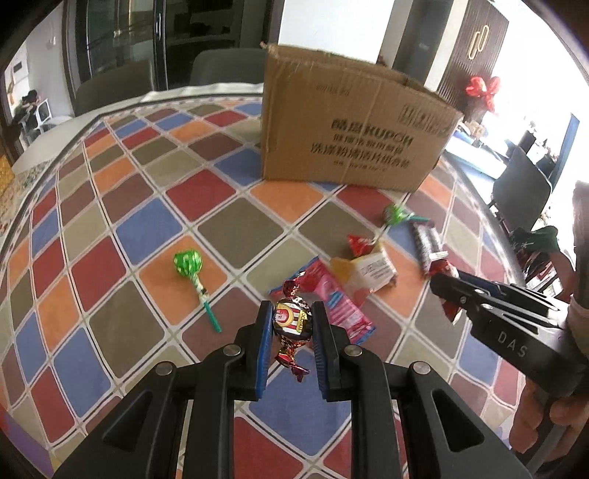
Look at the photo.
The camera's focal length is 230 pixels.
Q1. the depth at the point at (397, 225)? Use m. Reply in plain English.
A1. The point at (397, 225) is at a depth of 0.260 m.

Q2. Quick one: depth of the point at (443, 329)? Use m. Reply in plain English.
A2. From where the picture was taken, the point at (443, 329) is about 0.189 m away.

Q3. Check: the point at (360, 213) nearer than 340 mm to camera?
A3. Yep.

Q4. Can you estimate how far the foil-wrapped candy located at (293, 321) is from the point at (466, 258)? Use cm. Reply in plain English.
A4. The direct distance between the point at (466, 258) and the foil-wrapped candy located at (293, 321) works out to 28.7 cm.

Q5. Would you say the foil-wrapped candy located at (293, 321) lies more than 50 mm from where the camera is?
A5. Yep.

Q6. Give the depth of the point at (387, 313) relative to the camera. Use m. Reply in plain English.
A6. Relative to the camera, the point at (387, 313) sits at a depth of 0.194 m.

